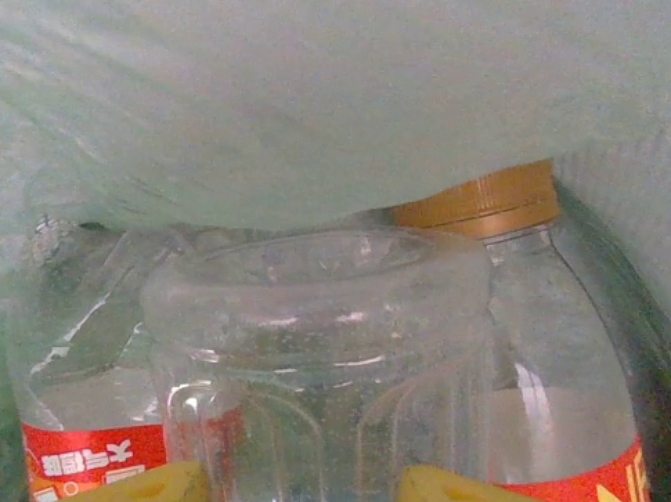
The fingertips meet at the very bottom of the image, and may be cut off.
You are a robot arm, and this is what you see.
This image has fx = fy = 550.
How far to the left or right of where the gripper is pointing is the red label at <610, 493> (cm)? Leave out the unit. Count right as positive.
7
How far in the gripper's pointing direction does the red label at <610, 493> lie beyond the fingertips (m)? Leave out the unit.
0.02
